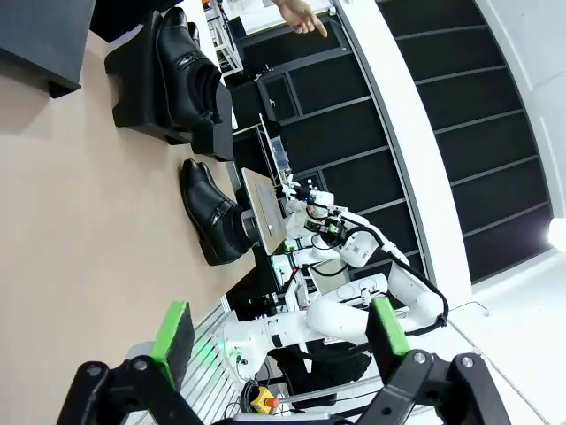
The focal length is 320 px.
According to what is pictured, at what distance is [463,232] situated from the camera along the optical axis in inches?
174.45

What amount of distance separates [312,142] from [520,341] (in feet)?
13.901

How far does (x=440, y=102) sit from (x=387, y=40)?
1.329m

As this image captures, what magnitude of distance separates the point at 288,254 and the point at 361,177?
3.106m

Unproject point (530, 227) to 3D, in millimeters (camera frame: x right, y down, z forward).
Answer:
(4163, 172, 4234)

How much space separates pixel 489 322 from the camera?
3.475 m

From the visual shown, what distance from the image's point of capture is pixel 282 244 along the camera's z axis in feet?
9.413

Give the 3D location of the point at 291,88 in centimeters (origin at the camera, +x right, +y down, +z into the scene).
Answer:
(16.1, -218.7, 515.6)

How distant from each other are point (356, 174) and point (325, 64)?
199.4 centimetres

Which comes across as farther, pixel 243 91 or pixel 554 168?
pixel 243 91

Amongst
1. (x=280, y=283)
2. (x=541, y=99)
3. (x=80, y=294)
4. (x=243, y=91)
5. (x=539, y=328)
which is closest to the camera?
(x=80, y=294)

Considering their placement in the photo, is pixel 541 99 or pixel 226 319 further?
pixel 541 99

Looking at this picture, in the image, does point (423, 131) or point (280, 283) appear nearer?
point (280, 283)

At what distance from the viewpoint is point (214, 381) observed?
838 millimetres

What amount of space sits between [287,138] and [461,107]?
292.9 cm

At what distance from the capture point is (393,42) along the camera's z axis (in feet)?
14.646

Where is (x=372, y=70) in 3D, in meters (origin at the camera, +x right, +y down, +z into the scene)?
(1.424, -2.308, 4.531)

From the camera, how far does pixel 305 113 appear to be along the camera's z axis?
16.847 ft

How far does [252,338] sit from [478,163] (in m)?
4.807

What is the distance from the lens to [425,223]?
441.7 centimetres

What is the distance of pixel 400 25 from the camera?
4459 mm

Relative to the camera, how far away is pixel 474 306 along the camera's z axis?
4036 mm

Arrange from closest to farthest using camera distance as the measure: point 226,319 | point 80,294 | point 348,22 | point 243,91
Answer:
point 80,294
point 226,319
point 348,22
point 243,91
